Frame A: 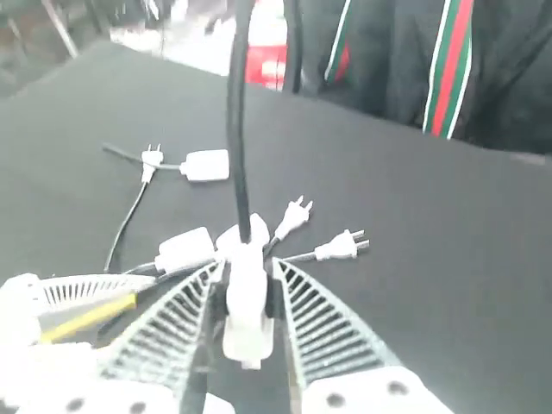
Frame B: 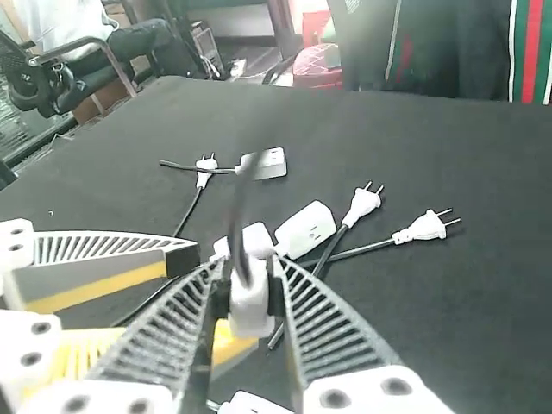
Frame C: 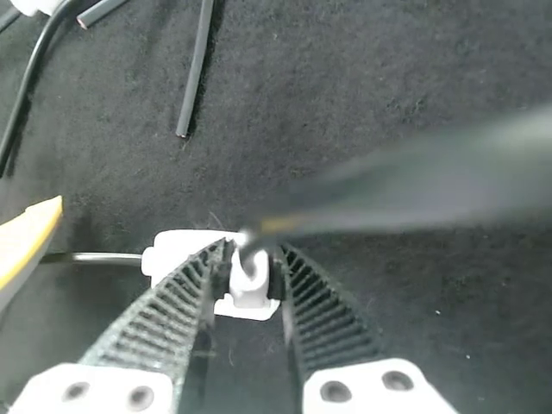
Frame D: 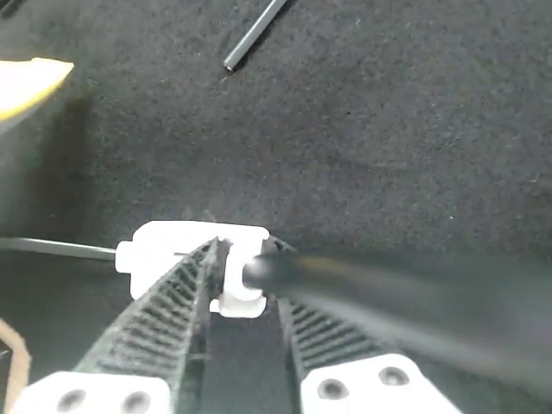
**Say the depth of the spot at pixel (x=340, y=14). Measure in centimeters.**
14.5

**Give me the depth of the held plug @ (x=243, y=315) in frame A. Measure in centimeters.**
12.0

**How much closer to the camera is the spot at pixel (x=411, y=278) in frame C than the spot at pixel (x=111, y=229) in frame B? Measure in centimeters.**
27.7

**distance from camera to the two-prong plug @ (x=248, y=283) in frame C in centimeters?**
11.9

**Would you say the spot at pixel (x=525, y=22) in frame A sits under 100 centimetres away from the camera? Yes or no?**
Yes

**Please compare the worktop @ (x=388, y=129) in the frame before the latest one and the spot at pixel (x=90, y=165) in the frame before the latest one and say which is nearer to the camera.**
worktop @ (x=388, y=129) in the frame before the latest one

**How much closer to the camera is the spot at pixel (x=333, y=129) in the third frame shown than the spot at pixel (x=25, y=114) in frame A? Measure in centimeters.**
40.7

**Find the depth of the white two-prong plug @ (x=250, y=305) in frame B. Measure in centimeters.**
11.5

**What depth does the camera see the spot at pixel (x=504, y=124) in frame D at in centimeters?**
14.0

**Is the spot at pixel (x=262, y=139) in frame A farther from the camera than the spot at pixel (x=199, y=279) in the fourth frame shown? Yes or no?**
Yes

